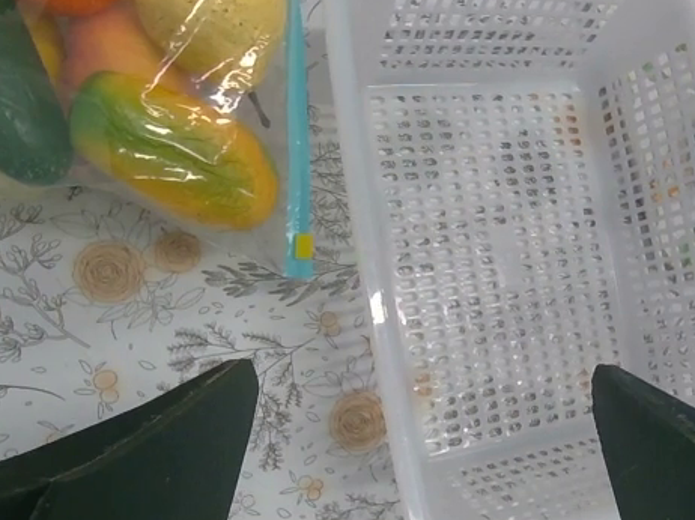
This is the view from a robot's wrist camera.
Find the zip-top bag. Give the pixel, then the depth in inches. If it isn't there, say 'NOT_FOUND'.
column 251, row 80, 12 inches

